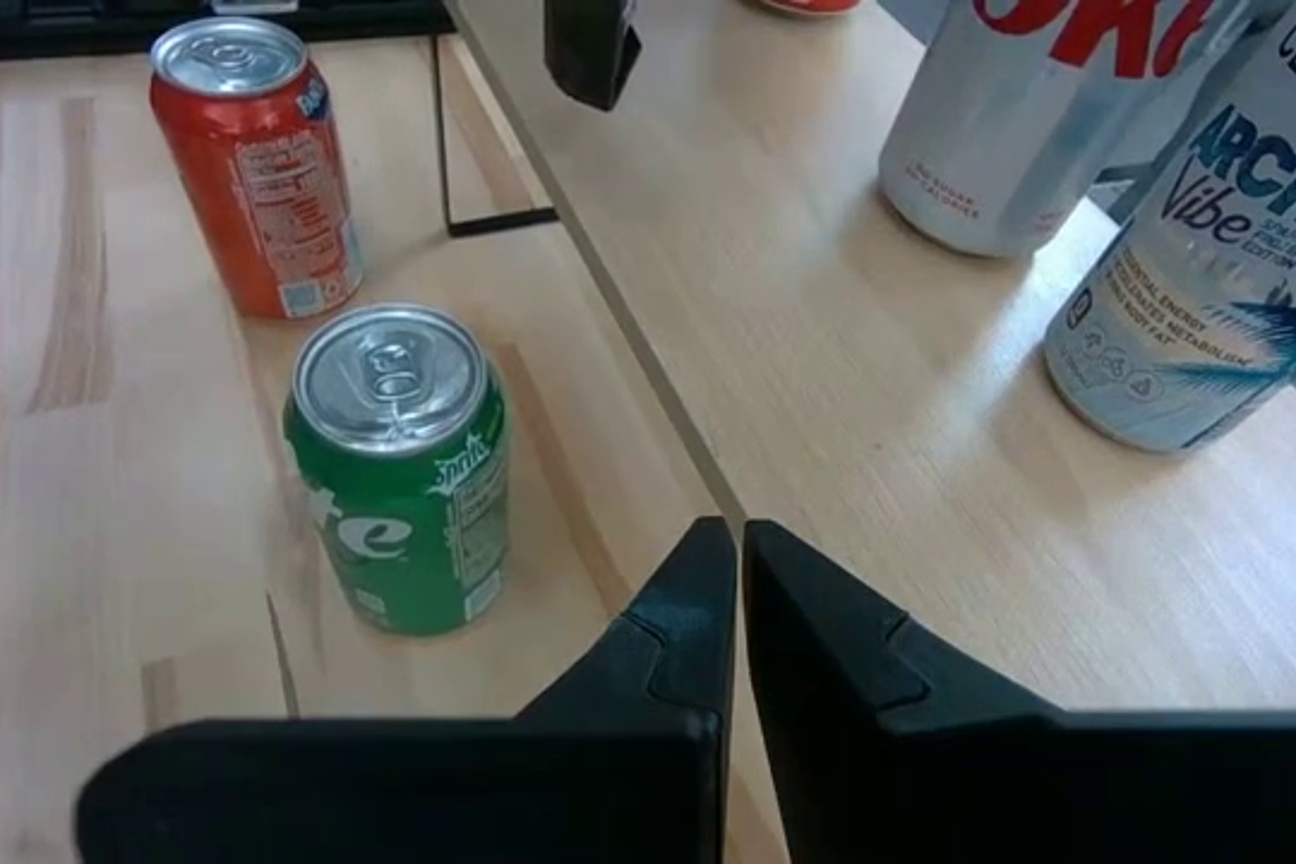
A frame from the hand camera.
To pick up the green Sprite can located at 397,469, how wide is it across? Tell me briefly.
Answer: Maybe 5.7 cm.
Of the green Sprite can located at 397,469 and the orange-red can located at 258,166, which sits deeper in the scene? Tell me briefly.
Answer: The orange-red can is further.
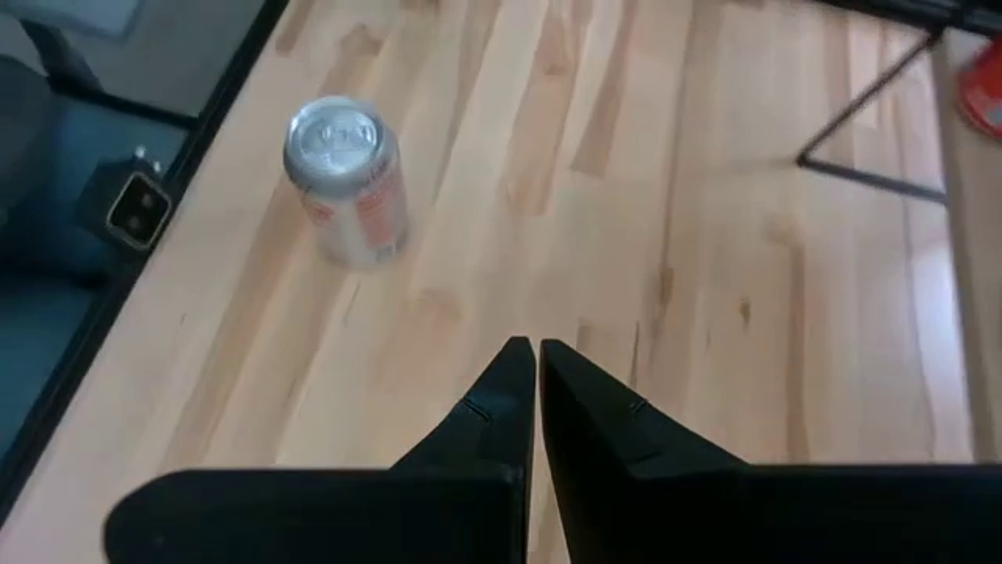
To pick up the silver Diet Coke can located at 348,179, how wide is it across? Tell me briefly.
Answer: Maybe 6.1 cm.
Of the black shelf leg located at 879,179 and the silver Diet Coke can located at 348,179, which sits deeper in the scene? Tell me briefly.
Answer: The black shelf leg is further.
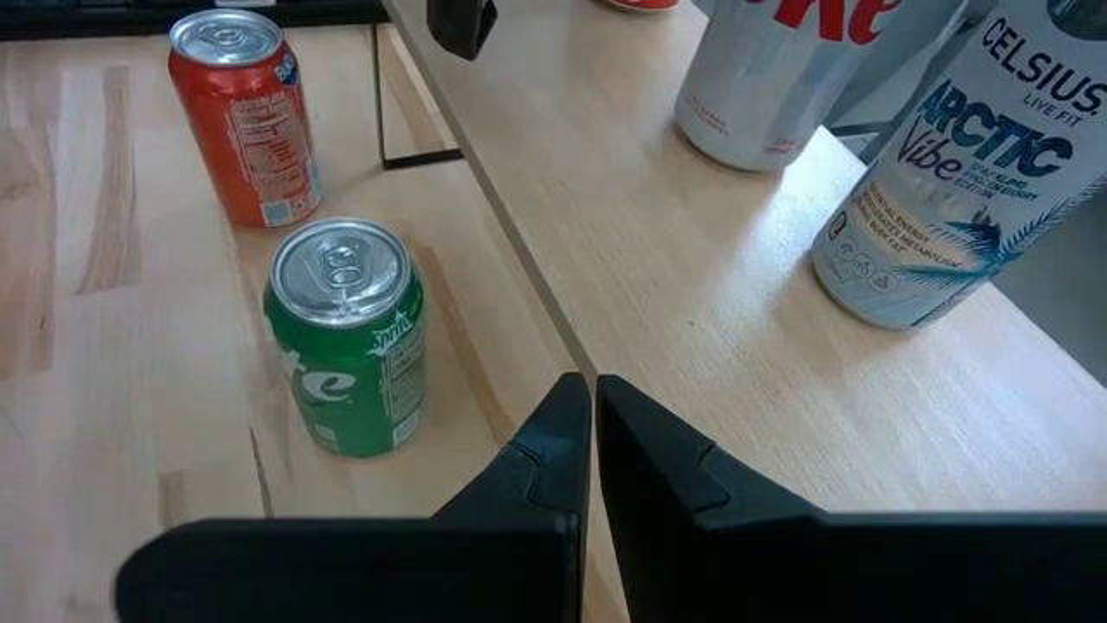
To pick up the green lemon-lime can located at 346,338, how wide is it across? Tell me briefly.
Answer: Maybe 5.8 cm.
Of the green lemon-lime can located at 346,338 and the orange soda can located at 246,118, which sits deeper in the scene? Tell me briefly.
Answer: The orange soda can is further.
